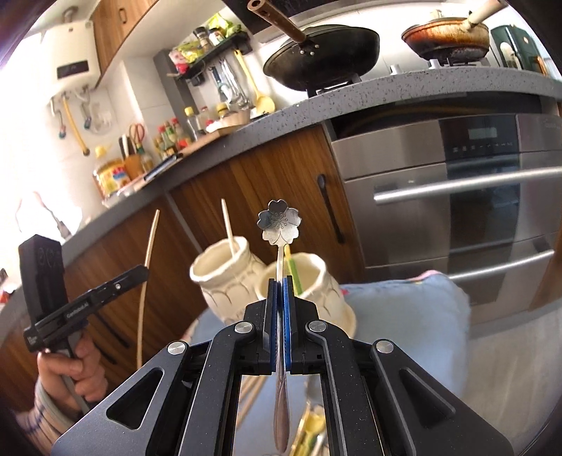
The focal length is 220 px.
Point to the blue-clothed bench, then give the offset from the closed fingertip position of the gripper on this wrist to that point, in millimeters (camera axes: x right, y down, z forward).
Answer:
[414,309], offset (176, 66, 106)

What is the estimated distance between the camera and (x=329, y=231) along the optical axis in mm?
454

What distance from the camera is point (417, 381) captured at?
4.5cm

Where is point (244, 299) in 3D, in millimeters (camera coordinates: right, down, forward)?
(-42, 75, 233)

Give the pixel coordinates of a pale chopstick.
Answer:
(228, 228)

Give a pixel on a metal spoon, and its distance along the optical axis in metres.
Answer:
(279,225), 0.132 metres

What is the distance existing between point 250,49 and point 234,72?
0.455 ft

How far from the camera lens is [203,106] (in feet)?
3.140

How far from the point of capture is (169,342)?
19.65 inches

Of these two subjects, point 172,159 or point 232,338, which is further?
point 172,159

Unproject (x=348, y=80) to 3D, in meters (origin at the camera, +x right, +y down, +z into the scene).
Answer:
(0.183, -0.409, 0.459)

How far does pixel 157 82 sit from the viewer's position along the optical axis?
82.9 centimetres

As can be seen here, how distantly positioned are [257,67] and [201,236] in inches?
31.10

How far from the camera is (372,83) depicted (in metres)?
0.247

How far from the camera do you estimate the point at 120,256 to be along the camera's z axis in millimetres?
428

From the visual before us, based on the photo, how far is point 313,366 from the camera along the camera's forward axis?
0.066m

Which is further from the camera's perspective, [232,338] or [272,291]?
[272,291]

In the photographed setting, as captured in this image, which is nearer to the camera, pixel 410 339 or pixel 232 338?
pixel 232 338

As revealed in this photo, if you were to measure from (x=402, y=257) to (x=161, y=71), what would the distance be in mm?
1385

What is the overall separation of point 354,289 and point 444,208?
0.240 meters
